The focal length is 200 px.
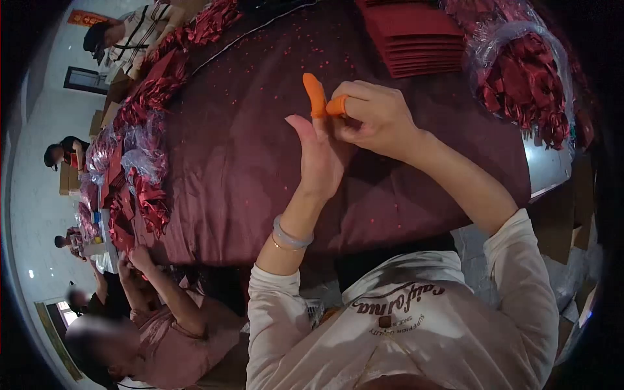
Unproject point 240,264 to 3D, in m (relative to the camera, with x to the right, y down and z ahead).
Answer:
(-0.146, 0.146, 0.408)

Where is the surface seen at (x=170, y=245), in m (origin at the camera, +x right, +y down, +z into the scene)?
(-0.418, 0.145, 0.501)

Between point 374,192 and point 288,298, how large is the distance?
0.22 metres

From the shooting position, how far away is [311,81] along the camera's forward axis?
0.20 meters

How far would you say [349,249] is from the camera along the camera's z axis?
0.32 meters

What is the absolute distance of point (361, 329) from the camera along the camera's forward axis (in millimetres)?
226

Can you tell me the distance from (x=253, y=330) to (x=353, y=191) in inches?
10.54

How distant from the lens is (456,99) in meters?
0.23

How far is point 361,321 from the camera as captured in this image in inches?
9.33

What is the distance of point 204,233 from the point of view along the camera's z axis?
16.84 inches

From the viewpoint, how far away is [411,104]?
0.865ft

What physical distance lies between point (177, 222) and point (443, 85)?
69.7cm

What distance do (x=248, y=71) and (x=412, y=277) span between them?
589 millimetres

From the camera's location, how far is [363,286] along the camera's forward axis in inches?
18.08

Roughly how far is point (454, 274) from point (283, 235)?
1.264 ft

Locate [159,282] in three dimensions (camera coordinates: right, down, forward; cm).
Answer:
(-48.6, 27.8, 48.8)

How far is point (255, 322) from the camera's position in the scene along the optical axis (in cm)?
26.0
